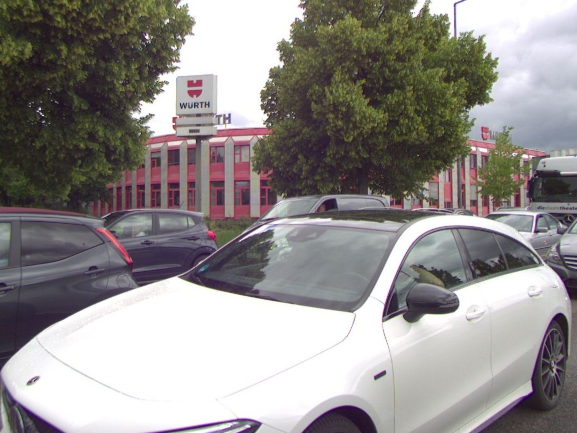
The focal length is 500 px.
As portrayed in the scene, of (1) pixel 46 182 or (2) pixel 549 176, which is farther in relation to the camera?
(2) pixel 549 176

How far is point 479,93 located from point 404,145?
146 inches

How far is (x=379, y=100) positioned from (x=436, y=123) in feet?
7.22

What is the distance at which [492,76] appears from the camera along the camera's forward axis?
19.4 metres

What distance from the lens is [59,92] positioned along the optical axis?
10.6 meters

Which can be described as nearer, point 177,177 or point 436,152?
point 436,152

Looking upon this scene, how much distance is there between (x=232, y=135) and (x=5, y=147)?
2928 cm

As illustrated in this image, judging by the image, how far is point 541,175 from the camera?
18.4 m

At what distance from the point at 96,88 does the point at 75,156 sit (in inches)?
77.1

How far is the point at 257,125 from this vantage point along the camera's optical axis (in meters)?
40.1

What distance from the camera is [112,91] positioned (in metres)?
10.6

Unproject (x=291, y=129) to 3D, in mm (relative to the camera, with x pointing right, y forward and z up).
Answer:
(83, 19196, 3233)

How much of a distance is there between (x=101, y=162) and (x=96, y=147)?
0.45 meters

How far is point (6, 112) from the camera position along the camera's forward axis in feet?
30.7

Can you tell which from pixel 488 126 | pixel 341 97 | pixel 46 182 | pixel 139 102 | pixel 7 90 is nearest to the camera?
pixel 7 90

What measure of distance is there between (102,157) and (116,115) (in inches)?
59.9

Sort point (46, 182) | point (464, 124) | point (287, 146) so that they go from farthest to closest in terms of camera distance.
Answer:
1. point (287, 146)
2. point (464, 124)
3. point (46, 182)

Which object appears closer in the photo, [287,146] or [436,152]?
[287,146]

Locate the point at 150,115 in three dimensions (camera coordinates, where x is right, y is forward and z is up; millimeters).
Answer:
(-3612, 12617, 2543)

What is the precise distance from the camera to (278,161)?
63.4 ft

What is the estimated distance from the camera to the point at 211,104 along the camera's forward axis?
26.3m

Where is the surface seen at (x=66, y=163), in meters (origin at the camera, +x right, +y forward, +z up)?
(-5.71, 12.18, 1.31)

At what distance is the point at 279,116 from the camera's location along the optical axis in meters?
22.4
